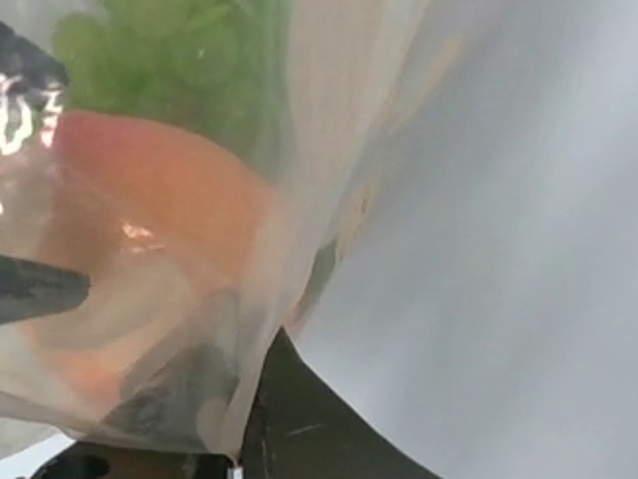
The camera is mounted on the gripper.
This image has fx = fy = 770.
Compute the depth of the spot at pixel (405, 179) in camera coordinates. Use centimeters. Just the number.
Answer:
24
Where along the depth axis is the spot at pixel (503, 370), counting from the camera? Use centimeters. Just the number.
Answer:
22
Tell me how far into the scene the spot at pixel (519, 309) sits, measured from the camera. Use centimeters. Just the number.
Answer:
22
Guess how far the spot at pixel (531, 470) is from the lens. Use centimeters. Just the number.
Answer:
22
